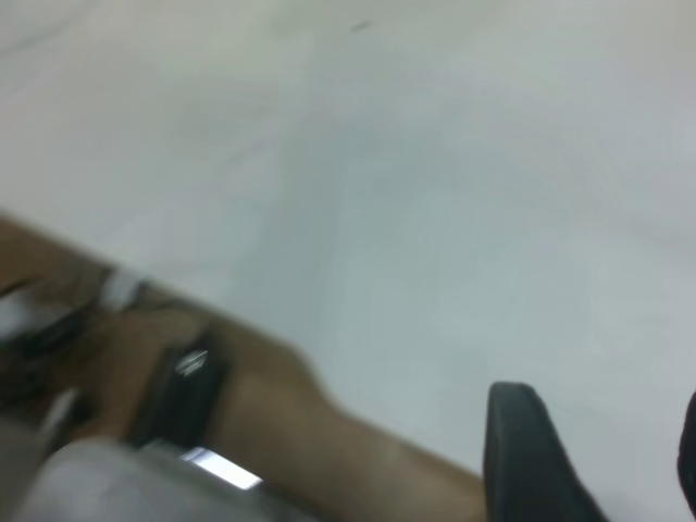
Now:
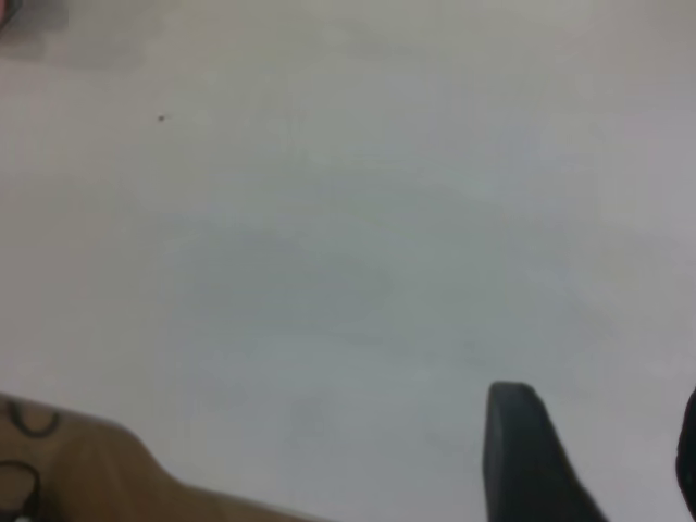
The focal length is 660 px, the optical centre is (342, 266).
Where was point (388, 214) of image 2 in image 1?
[576, 163]
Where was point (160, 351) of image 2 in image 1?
[325, 287]
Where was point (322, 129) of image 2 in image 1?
[512, 55]
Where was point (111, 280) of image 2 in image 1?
[283, 208]
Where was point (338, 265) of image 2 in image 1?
[512, 217]
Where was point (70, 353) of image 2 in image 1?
[243, 278]
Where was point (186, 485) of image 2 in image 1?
[342, 420]
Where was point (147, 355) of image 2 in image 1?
[312, 289]
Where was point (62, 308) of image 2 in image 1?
[237, 232]
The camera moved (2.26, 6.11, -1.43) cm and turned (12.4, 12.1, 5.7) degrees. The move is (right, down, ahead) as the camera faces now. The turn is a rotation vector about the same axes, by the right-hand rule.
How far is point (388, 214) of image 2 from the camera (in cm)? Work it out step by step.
Match in image 1: (576, 163)
Lens distortion: small
Corrected for the turn = (576, 163) rotated by (-12.4, -12.1, -5.7) degrees = (422, 294)
Shift in y = 294 - 214 = 80 px
Pixels from centre = 294 - 266 = 28 px
Depth = (focal length · move down - pixels from centre · move ahead) / shift = (660 · 6.11 - 28 · (-1.43)) / 80 = (4032.6 - (-40.04)) / 80 = 4072.64 / 80 = 50.9 cm
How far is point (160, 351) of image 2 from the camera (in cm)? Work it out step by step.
Match in image 1: (325, 287)
Lens distortion: small
Corrected for the turn = (325, 287) rotated by (-12.4, -12.1, -5.7) degrees = (189, 445)
Shift in y = 445 - 351 = 94 px
Pixels from centre = 445 - 266 = 179 px
Depth = (focal length · move down - pixels from centre · move ahead) / shift = (660 · 6.11 - 179 · (-1.43)) / 94 = (4032.6 - (-255.97)) / 94 = 4288.57 / 94 = 45.6 cm
